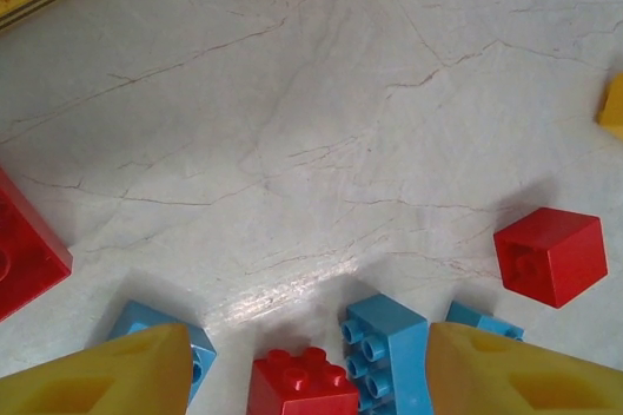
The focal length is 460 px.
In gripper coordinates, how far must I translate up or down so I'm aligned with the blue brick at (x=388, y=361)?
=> The up/down offset of the blue brick at (x=388, y=361) from the tool axis, in gripper coordinates, is 0.070 metres down.
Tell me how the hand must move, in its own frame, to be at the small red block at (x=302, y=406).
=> Go 0.001 metres to the left, 0.071 metres down and 0.041 metres forward.
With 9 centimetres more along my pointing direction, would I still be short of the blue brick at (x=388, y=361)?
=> no
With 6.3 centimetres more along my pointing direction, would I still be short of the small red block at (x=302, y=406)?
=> no
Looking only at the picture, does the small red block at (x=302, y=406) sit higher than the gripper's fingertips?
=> No.
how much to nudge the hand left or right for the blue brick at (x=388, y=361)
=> My estimate is 0.032 metres to the right.
